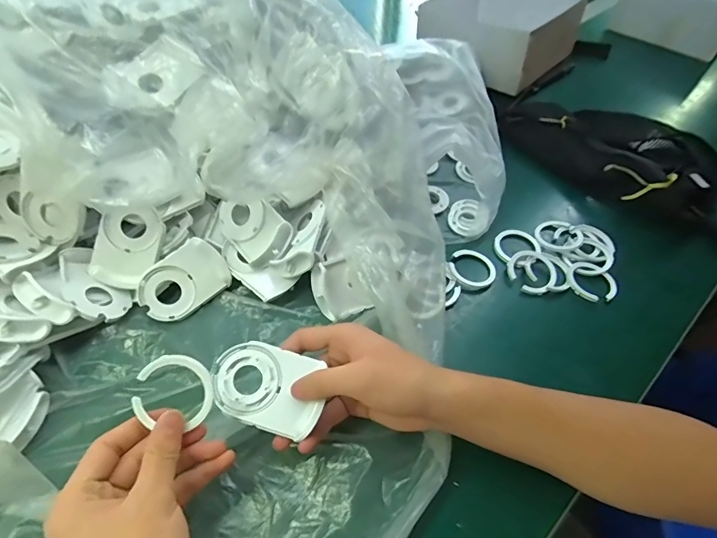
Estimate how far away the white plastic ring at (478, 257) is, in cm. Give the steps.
Edges: (449, 268), (495, 268)
Real span ≈ 5.0 cm
Apparent span = 495 - 449 = 46 px
Focal length ≈ 430 px
Distance from the camera = focal length · real span / apparent span = 430 · 5.0 / 46 = 46.7 cm
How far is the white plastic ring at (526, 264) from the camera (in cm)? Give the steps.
Edges: (507, 273), (556, 273)
Real span ≈ 5.3 cm
Apparent span = 556 - 507 = 49 px
Distance from the camera = focal length · real span / apparent span = 430 · 5.3 / 49 = 46.5 cm
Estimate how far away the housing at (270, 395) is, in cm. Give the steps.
Edges: (211, 369), (324, 404)
Real span ≈ 8.9 cm
Apparent span = √((324 - 211)² + (404 - 369)²) = 118 px
Distance from the camera = focal length · real span / apparent span = 430 · 8.9 / 118 = 32.4 cm
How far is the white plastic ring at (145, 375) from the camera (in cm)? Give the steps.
Edges: (130, 400), (213, 399)
Real span ≈ 5.5 cm
Apparent span = √((213 - 130)² + (400 - 399)²) = 83 px
Distance from the camera = focal length · real span / apparent span = 430 · 5.5 / 83 = 28.5 cm
